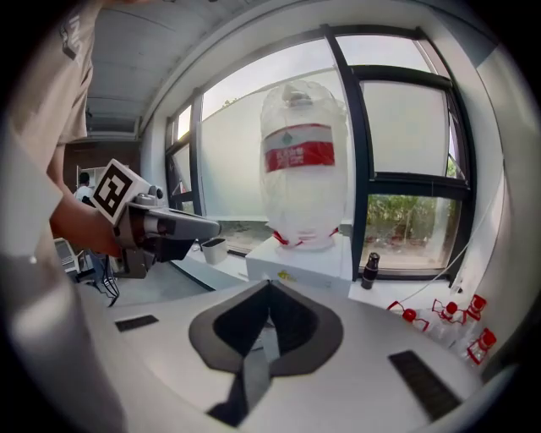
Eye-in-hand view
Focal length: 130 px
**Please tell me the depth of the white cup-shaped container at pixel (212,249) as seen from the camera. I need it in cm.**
110.0 cm

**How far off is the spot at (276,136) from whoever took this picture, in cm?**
28.1 cm

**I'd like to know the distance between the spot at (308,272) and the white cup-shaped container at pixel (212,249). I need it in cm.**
105.7 cm

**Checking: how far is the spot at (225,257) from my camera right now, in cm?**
124.0 cm

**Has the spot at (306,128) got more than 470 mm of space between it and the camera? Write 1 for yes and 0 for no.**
0

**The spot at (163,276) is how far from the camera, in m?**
1.468 m

